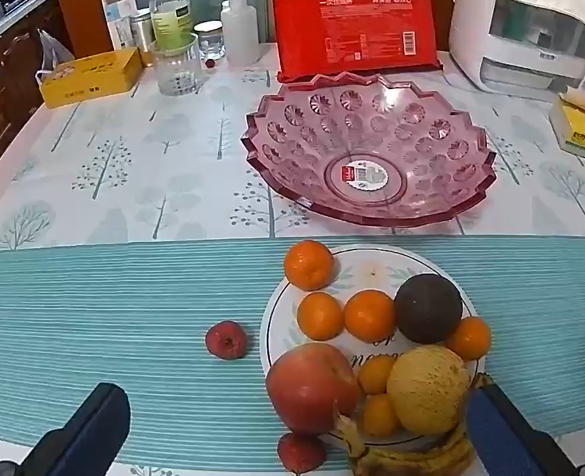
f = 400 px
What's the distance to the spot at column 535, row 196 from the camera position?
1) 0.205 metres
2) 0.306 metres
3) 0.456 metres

3

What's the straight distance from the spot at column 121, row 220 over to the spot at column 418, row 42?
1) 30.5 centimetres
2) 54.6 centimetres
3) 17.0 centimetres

2

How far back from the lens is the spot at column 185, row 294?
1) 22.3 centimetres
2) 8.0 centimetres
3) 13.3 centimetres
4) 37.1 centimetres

4

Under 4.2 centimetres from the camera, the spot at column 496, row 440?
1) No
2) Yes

1

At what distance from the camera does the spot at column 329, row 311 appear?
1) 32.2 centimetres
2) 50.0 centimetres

1

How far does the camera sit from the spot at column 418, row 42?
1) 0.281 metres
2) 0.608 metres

2

